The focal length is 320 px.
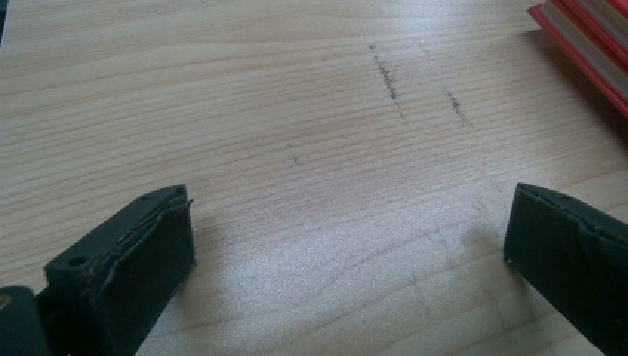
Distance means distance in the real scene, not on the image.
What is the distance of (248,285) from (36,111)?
0.108m

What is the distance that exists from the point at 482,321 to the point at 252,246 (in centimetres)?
6.9

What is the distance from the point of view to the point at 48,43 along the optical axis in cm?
13.8

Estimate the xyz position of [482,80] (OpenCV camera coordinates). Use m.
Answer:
(0.066, -0.038, 0.126)

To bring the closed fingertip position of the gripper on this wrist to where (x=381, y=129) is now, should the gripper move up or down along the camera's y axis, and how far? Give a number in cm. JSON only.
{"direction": "up", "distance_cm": 2.5}

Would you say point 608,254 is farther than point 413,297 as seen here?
No

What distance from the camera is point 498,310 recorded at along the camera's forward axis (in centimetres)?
8.9

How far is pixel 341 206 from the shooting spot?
0.340ft

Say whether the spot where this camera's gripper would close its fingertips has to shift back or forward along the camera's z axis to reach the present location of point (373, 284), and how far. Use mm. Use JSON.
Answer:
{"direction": "back", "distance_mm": 21}

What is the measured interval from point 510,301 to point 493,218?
25 mm

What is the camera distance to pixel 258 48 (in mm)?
135

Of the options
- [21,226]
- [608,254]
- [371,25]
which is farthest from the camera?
[371,25]

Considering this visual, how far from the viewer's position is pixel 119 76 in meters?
0.129

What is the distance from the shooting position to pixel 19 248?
99 millimetres

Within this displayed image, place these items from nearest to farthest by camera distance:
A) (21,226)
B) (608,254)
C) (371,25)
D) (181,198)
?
(608,254) < (181,198) < (21,226) < (371,25)

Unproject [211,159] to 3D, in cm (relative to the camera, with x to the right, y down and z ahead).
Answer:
(-3.6, -0.7, 11.2)

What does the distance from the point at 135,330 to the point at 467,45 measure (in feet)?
0.494

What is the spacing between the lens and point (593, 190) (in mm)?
105

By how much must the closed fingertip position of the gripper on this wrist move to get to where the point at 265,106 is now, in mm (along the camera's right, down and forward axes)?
(-28, -35, 8)

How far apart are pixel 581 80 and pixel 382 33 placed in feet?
0.265

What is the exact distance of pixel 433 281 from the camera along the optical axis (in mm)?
93

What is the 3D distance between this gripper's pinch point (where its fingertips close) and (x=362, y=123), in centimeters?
2.9

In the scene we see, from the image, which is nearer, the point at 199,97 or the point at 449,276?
the point at 449,276

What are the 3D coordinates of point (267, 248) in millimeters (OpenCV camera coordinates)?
(-14, 21, 98)

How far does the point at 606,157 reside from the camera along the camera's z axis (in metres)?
0.111

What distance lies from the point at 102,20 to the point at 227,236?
0.399 feet

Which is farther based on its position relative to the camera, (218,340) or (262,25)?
(262,25)
